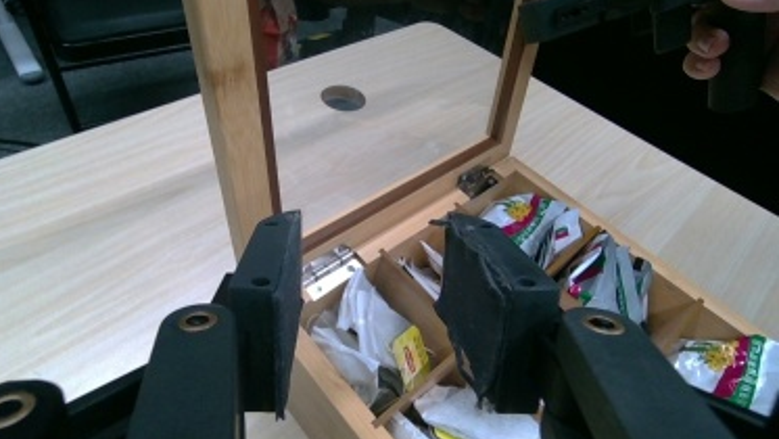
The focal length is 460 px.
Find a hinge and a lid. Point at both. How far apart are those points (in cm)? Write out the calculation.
Hinge: pixel (331, 268), depth ≈ 25.3 cm
Lid: pixel (393, 109), depth ≈ 26.6 cm
Difference across the image ≈ 9.9 cm
Depth difference = 26.6 - 25.3 = 1.3 cm
Straight-line distance = √(difference across the image² + depth difference²) = √(9.9² + 1.3²) = 10.0 cm
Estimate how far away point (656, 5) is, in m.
0.23
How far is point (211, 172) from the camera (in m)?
0.40
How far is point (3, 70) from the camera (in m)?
1.48
